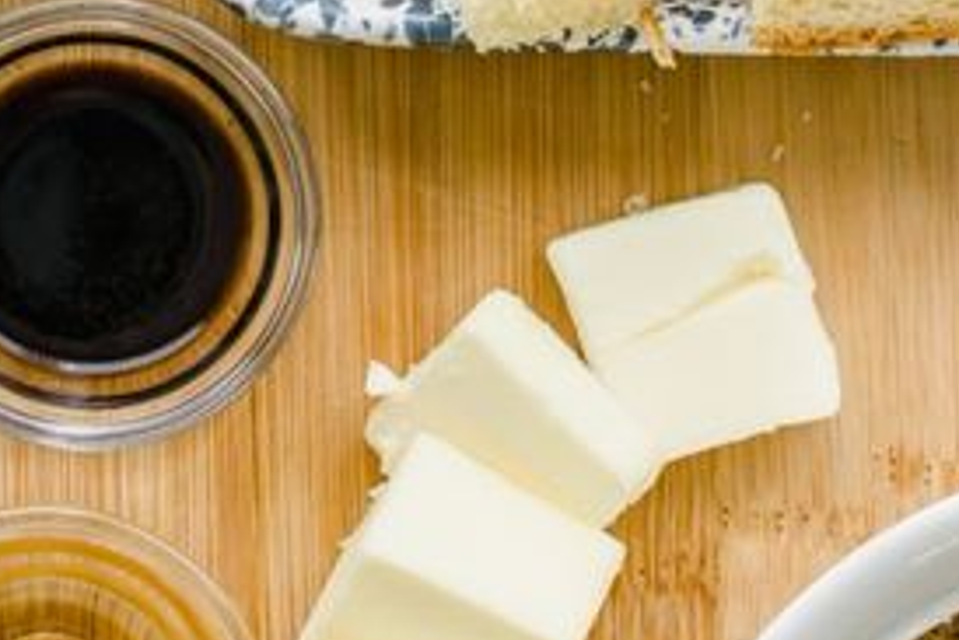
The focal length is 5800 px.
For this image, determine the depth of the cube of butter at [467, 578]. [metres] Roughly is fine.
The depth of the cube of butter at [467, 578] is 0.74 m.
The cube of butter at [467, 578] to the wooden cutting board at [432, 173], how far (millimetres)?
Straight-line distance, the cube of butter at [467, 578] to the wooden cutting board at [432, 173]: 57 mm.
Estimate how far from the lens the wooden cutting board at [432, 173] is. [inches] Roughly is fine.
The wooden cutting board at [432, 173] sits 30 in from the camera.
